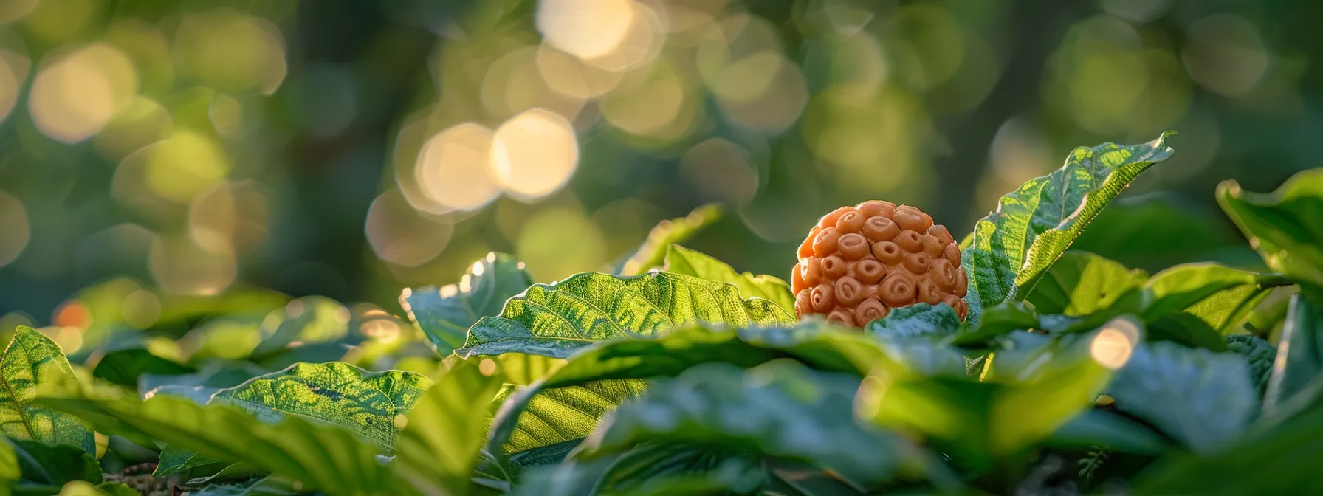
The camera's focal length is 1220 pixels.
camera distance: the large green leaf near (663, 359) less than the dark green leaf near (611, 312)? yes
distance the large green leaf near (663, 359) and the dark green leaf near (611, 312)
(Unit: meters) 0.023 m
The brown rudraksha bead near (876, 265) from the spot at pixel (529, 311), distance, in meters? 0.049 m
